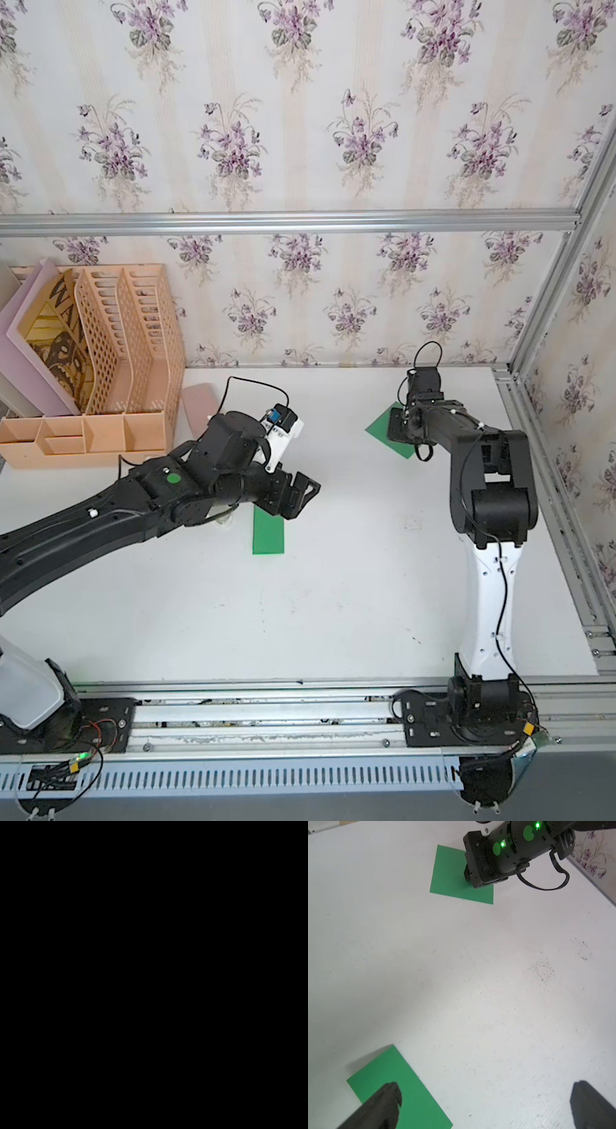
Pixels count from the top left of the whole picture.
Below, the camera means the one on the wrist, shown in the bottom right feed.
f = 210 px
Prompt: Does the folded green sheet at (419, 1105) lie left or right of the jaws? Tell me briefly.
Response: From what I can see, left.

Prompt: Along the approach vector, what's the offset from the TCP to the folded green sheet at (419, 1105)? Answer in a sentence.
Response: The folded green sheet at (419, 1105) is 9.4 centimetres ahead.

